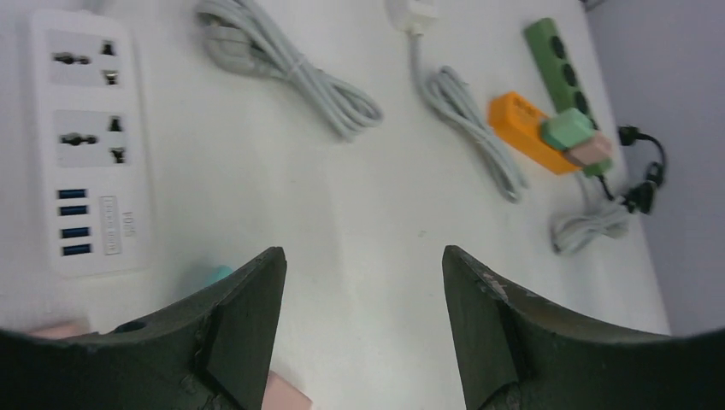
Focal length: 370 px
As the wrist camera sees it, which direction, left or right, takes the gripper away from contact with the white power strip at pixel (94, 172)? right
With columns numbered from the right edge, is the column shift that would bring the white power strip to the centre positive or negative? negative
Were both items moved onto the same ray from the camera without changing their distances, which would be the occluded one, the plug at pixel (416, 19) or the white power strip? the plug
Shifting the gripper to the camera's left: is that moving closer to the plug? no
